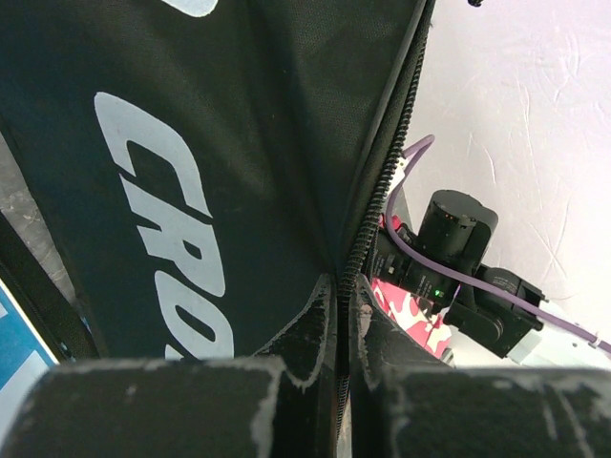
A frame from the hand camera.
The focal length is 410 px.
Looking at this photo, what's the depth of pixel <405, 64>?
A) 103.3 cm
B) 48.5 cm
C) 22.8 cm
D) 10.7 cm
D
Tell me the distance from the camera to pixel <495, 108>.
A) 68.6 cm
B) 146.9 cm
A
Where along the depth axis is pixel <284, 89>, counting from the camera?
A) 12.9 cm
B) 6.7 cm
A
Order pixel <568, 249> and pixel <257, 115> by distance to the camera: which is closest?
A) pixel <257, 115>
B) pixel <568, 249>
A
Determine whether pixel <41, 270> or pixel <463, 111> is closer to the camera.
A) pixel <463, 111>
B) pixel <41, 270>
B
